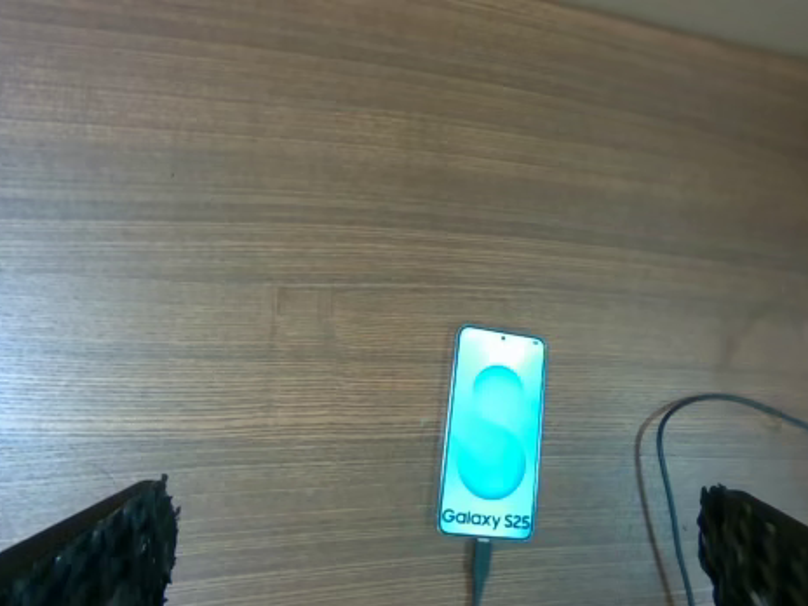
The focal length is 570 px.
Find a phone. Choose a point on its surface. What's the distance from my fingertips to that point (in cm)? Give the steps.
Where the fingertips would meet: at (442, 515), depth ≈ 9.5 cm
Phone: at (495, 406), depth ≈ 40.7 cm
Ahead = object depth - fingertip depth = 40.7 - 9.5 = 31.2 cm
Right of the fingertips ≈ 3.5 cm
Down from the fingertips ≈ 3.2 cm
Total distance = √(ahead² + right² + down²) = √(31.2² + 3.5² + 3.2²) = 31.6 cm
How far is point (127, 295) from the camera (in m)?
0.361
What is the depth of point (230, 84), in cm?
41.1
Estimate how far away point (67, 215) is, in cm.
36.1
